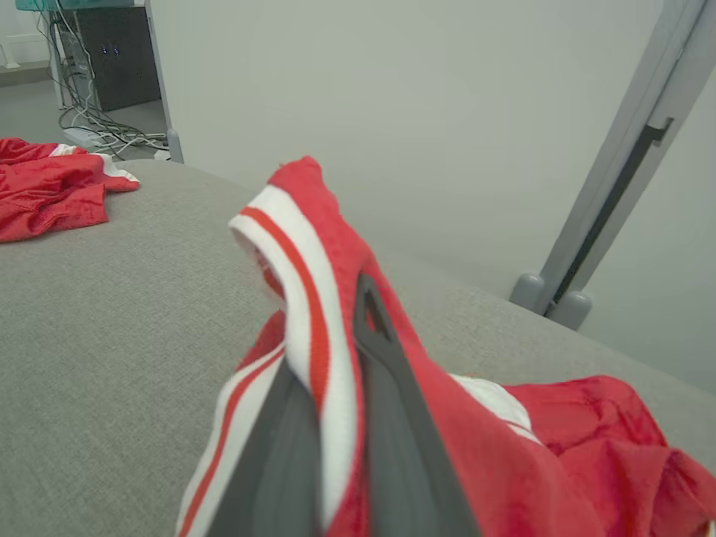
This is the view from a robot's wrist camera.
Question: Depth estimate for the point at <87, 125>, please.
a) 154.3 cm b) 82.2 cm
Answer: a

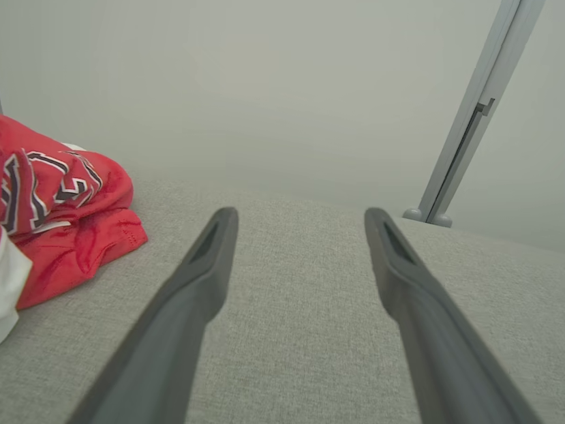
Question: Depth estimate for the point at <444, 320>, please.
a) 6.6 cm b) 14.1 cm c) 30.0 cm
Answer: a

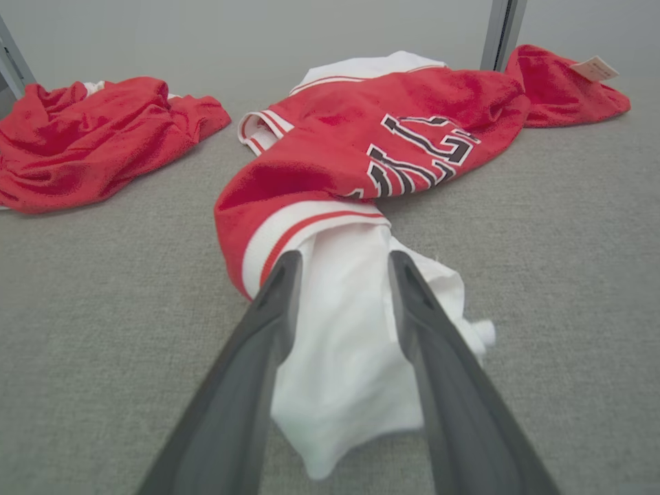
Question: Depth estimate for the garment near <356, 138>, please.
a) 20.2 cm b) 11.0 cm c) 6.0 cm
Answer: a

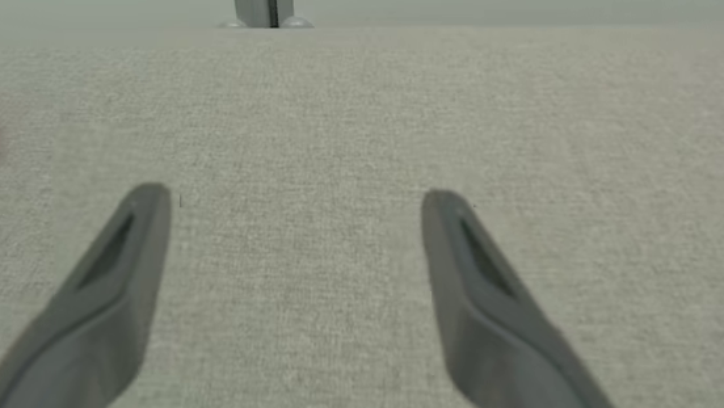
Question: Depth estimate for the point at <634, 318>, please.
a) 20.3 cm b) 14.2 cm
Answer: a

